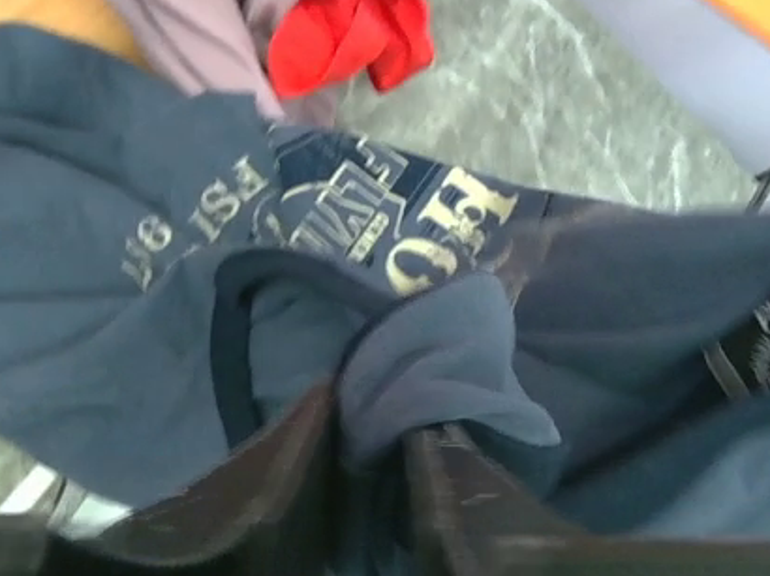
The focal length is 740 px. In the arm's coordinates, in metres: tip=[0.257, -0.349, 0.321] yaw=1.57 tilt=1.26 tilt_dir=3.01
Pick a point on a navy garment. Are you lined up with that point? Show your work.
Navy garment: pixel (109, 267)
Going straight down, the gripper lands at: (372, 397)
Gap right in the image ≈ -0.061 m
Gap up in the image ≈ 0.100 m
Image right, in the arm's axes = (cos(yaw), sin(yaw)) = (cos(1.57), sin(1.57)) = (0.001, 1.000)
Image up, in the arm's axes = (-sin(yaw), cos(yaw)) = (-1.000, 0.001)
Move = gap right × image right + gap up × image up = -0.061 × (0.001, 1.000) + 0.100 × (-1.000, 0.001) = (-0.100, -0.061) m
New position = tip + move = (0.257, -0.349) + (-0.100, -0.061) = (0.157, -0.410) m
Distance to move = √((-0.100)² + (-0.061)²) = 0.117 m
Lined up (within 0.02 m)? 0.117 ≥ 0.02, so no
